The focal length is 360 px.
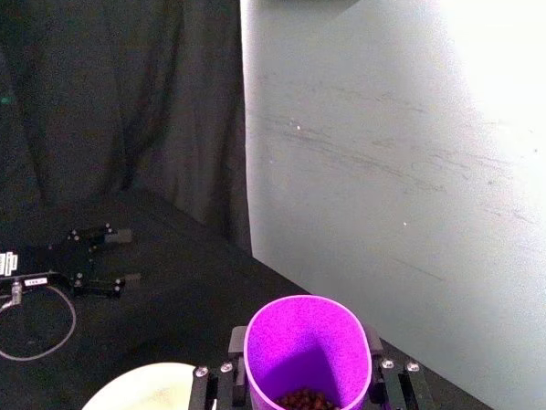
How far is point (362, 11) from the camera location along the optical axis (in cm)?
69.6

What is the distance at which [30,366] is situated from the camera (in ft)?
1.47

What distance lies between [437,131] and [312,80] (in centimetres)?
30.9

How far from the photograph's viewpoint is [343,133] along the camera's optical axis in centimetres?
80.0

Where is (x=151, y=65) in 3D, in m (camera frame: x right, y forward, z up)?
(-0.281, 0.832, 0.323)

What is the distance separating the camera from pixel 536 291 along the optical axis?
1.995 ft

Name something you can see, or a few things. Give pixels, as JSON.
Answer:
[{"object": "mung beans", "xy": [306, 401]}]

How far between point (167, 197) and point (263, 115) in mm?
343

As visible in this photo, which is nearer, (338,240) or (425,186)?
(425,186)

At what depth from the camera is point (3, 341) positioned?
475 millimetres

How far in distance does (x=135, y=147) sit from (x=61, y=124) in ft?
0.56

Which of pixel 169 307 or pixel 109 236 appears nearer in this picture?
pixel 109 236

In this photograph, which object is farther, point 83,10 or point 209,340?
point 83,10

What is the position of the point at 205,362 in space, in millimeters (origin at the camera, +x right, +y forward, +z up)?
(-88, 468, -205)

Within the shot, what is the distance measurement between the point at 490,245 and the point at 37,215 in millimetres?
923

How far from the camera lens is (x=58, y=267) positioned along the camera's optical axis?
0.42 m

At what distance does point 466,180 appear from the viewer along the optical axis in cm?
64.3

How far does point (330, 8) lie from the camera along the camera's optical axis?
74.6cm
